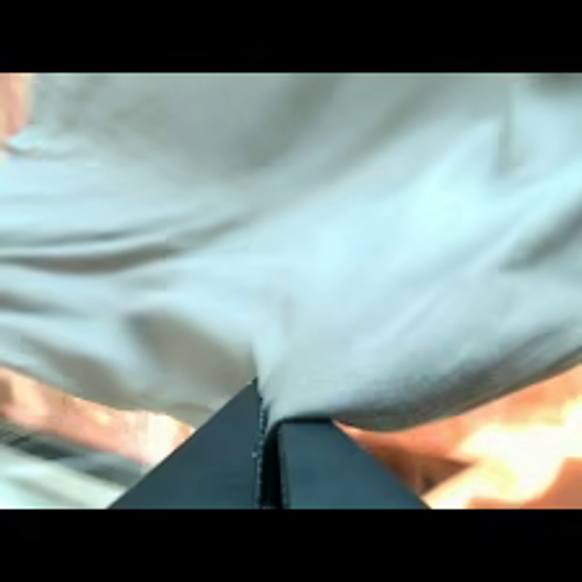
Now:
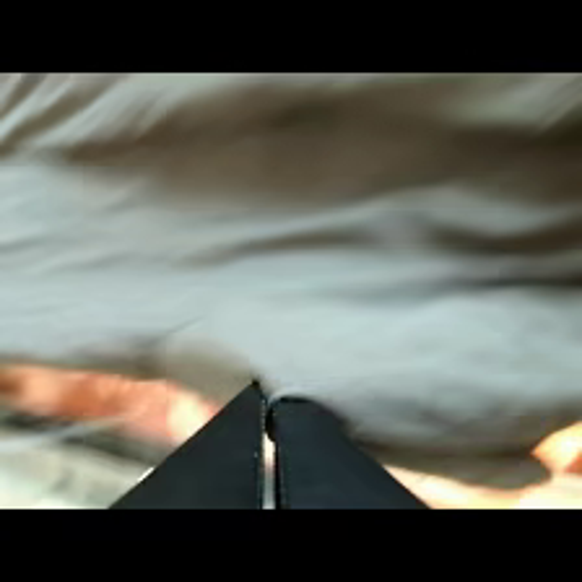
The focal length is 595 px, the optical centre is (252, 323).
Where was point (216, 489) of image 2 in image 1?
on the gripper
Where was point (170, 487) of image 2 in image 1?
on the gripper
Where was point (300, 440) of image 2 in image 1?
on the gripper
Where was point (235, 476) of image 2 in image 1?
on the gripper
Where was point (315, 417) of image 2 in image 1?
on the gripper
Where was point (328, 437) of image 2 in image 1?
on the gripper
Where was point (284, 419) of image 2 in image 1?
on the gripper
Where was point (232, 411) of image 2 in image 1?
on the gripper
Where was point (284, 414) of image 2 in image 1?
on the gripper
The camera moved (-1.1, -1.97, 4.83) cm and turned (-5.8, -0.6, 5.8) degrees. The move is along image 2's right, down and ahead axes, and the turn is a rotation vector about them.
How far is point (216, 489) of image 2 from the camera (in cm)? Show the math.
Match in image 1: it moves with the camera, so can't triangulate
Depth by eye ≈ 10.4 cm
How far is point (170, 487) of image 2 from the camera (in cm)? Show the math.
Match in image 1: it moves with the camera, so can't triangulate
Depth by eye ≈ 10.5 cm
